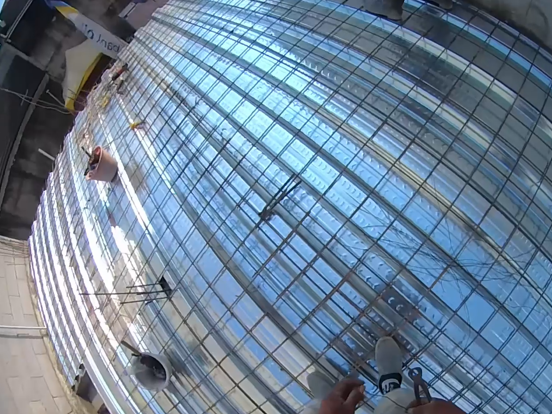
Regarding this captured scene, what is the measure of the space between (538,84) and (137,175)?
8.165 feet

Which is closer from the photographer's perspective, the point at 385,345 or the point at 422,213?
the point at 385,345

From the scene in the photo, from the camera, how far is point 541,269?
26.59 inches

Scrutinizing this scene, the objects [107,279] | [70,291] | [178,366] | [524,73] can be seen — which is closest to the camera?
[524,73]

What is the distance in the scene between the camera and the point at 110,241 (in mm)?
1784

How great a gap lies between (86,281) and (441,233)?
2.471 m

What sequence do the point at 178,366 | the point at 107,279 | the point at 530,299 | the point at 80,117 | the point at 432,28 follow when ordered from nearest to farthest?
the point at 530,299 < the point at 432,28 < the point at 178,366 < the point at 107,279 < the point at 80,117

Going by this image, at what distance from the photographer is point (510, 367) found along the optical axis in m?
0.641

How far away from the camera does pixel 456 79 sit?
38.72 inches

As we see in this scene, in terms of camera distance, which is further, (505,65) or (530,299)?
(505,65)

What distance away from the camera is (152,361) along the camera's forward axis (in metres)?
1.235

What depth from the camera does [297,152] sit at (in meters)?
1.212

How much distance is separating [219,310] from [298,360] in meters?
0.476

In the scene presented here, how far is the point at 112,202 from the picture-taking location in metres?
1.852

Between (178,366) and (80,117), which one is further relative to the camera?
(80,117)

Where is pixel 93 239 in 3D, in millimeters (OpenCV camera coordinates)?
(-1561, 283, 1903)

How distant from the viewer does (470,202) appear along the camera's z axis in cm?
87.6

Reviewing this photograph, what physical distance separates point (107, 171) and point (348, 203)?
1692mm

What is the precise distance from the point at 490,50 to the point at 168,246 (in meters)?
2.118

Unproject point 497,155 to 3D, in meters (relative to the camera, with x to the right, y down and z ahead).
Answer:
(0.942, -0.220, 0.858)

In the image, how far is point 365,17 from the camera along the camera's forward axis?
4.055 ft

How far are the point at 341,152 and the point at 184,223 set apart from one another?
2.987ft

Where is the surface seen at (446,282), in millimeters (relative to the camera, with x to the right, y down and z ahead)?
(643, 297, 857)
